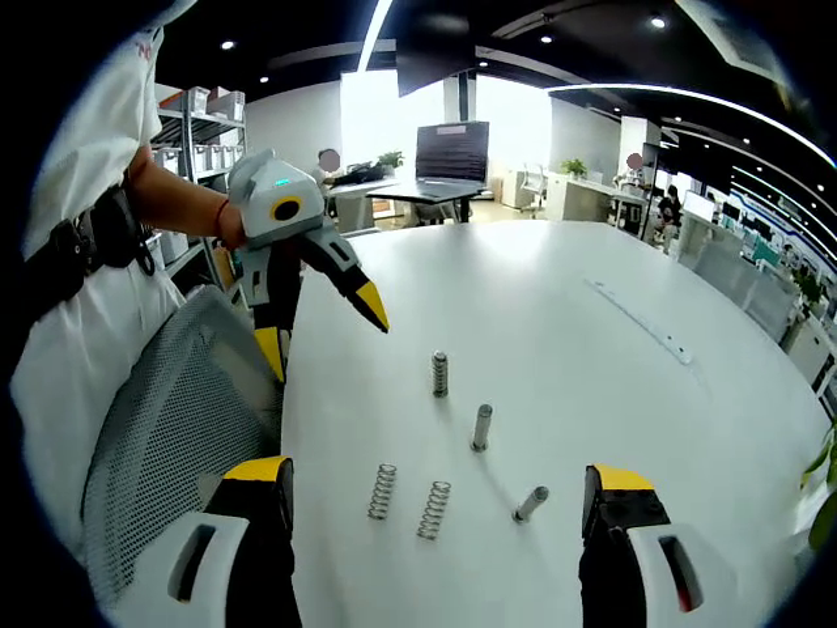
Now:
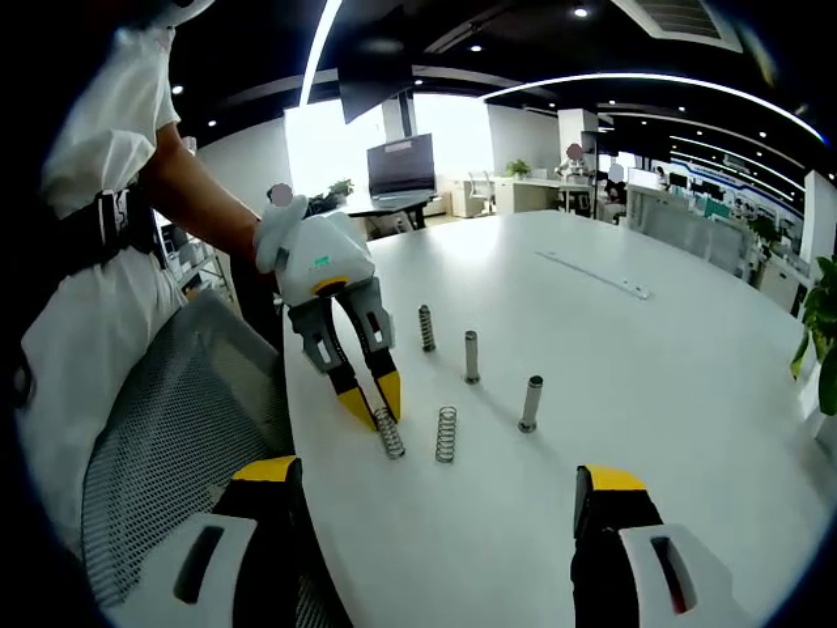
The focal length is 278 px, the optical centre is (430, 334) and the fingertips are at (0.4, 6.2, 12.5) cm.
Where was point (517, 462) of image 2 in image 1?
[505, 555]
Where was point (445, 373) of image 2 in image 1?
[451, 428]
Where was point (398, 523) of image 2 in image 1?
[367, 585]
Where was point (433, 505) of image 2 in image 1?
[405, 578]
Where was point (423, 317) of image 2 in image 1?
[438, 364]
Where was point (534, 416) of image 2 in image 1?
[531, 512]
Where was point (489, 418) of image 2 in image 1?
[486, 495]
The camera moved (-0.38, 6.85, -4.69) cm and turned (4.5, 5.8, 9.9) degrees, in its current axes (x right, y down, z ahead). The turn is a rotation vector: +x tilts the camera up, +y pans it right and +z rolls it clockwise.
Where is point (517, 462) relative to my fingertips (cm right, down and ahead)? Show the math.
Match in image 1: (505, 555)
Lens distortion: too large to triangulate
Depth ~ 20.1 cm
Right of the camera ~ 7.0 cm
Down from the camera ~ 10.4 cm
Offset = (right, down, depth) - fingertips = (7.0, 10.4, 20.1) - (0.4, 6.2, 12.5) = (6.6, 4.2, 7.6) cm
Between the fingers? no
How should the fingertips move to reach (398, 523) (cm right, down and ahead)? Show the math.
Match in image 1: (367, 585)
Lens distortion: too large to triangulate
Depth ~ 16.8 cm
Right of the camera ~ -2.4 cm
Down from the camera ~ 13.8 cm
Offset = (right, down, depth) - fingertips = (-2.4, 13.8, 16.8) - (0.4, 6.2, 12.5) = (-2.8, 7.6, 4.3) cm
Between the fingers? no
